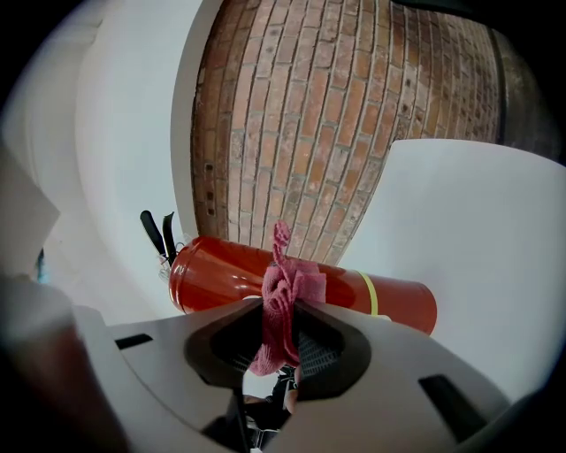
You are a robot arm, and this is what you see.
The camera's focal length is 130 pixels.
<question>Give me the range from the camera to point [186, 310]. A rough figure will do.</question>
<answer>5 inches.</answer>
<question>Give me the range from the camera to point [248, 192]. A rough figure will do.</question>
<answer>20 inches.</answer>
<question>Give me the range from the camera to point [280, 211]. A rough figure will do.</question>
<answer>20 inches.</answer>
<question>Give me the range from the camera to point [217, 287]. A rough figure will do.</question>
<answer>5 inches.</answer>
<question>Give me the range from the camera to point [248, 157]. A rough figure will do.</question>
<answer>17 inches.</answer>
